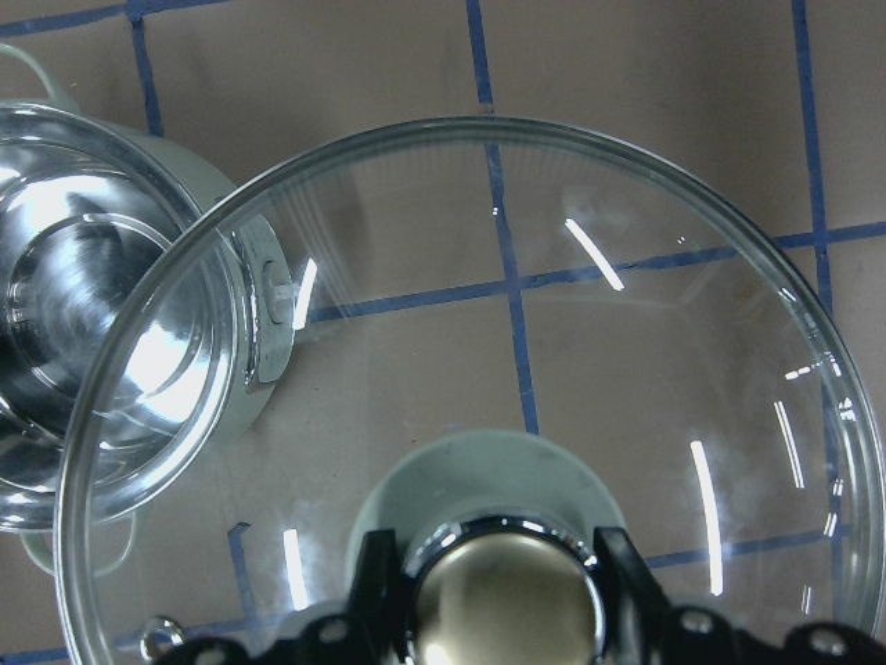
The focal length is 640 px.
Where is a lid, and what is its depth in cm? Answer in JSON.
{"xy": [505, 276], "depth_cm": 47.5}
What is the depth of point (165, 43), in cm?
45.8
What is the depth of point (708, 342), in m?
0.455
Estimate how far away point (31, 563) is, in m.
0.503
